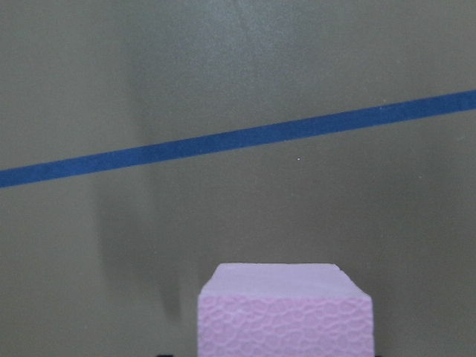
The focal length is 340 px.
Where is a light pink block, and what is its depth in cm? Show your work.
Position in the image: (262, 310)
Opposite edges: (198, 310), (372, 310)
Size in pixels = 372 − 198 = 174 px
True size ≈ 6.1 cm
Depth = focal length × true size / size in pixels = 340 × 6.1 / 174 = 11.9 cm
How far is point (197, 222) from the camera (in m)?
0.187
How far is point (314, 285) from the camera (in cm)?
13.7
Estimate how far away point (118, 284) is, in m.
0.188
